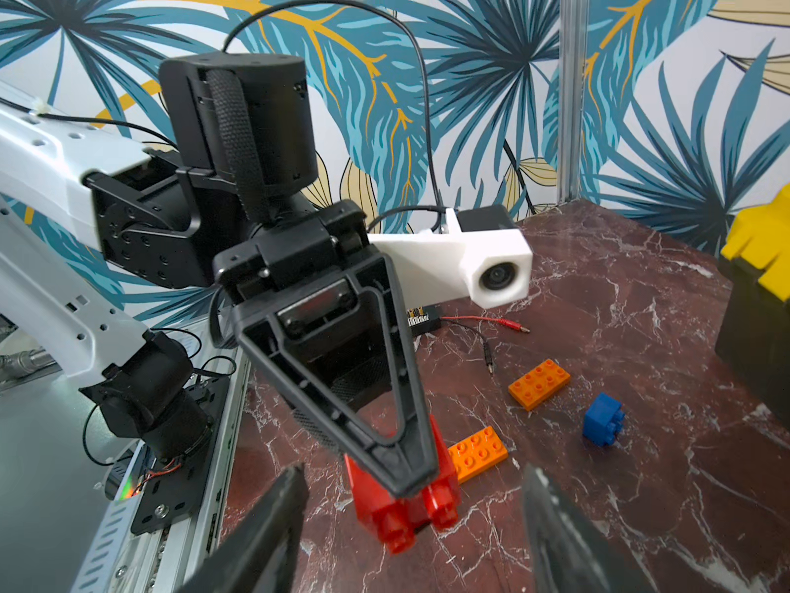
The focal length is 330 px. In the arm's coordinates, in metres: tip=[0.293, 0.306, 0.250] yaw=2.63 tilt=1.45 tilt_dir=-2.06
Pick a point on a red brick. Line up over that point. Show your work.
Red brick: pixel (404, 513)
Spot straight below the gripper: (412, 481)
Error right in the image ≈ -0.008 m
Error up in the image ≈ 0.005 m (as if seen from straight overhead; perspective puts the point's pixel below the landing spot)
Image right, in the arm's axes = (cos(yaw), sin(yaw)) = (cos(2.63), sin(2.63)) = (-0.872, 0.490)
Image up, in the arm's axes = (-sin(yaw), cos(yaw)) = (-0.490, -0.872)
Move = error right × image right + error up × image up = -0.008 × (-0.872, 0.490) + 0.005 × (-0.490, -0.872) = (0.005, -0.008) m
New position = tip + move = (0.293, 0.306) + (0.005, -0.008) = (0.298, 0.298) m
Length of the move = √(0.005² + (-0.008)²) = 0.009 m
Lined up before the move (within 0.02 m)? 0.009 < 0.02, so yes
